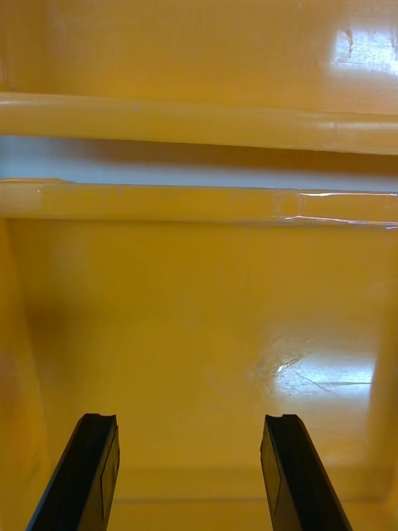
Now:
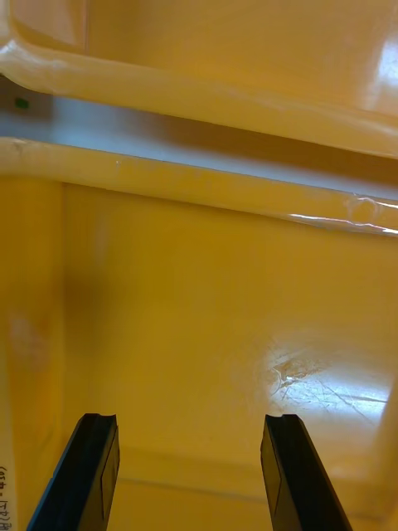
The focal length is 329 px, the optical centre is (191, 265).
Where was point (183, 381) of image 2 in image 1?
[162, 393]
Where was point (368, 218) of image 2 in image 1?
[296, 210]
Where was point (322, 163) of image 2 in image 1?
[258, 161]
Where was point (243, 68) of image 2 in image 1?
[165, 79]
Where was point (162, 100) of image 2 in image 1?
[74, 124]
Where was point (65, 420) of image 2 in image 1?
[51, 450]
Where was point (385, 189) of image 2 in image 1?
[324, 177]
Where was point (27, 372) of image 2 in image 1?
out of view
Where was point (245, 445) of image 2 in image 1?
[235, 447]
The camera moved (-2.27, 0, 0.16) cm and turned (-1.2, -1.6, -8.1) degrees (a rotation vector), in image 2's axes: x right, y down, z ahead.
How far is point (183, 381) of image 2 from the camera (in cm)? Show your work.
In image 1: (162, 393)
Lens distortion: small
With the camera's turn undone = (162, 393) rotated by (1.2, 1.6, 8.1) degrees = (154, 380)
Disparity in x = 154 - 183 = -29 px
Pixels from centre = 154 - 191 = -37 px
Depth = (focal length * move right - pixels from centre * move ahead) / disparity = (329 * (-2.27) - (-37) * 0.16) / (-29) = (-746.83 - (-5.92)) / (-29) = -740.91 / (-29) = 25.5 cm
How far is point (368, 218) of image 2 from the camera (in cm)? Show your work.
In image 1: (296, 210)
Lens distortion: small
With the camera's turn undone = (296, 210) rotated by (1.2, 1.6, 8.1) degrees = (314, 219)
Disparity in x = 314 - 368 = -54 px
Pixels from centre = 314 - 191 = 123 px
Depth = (focal length * move right - pixels from centre * move ahead) / disparity = (329 * (-2.27) - 123 * 0.16) / (-54) = (-746.83 - 19.68) / (-54) = -766.51 / (-54) = 14.2 cm
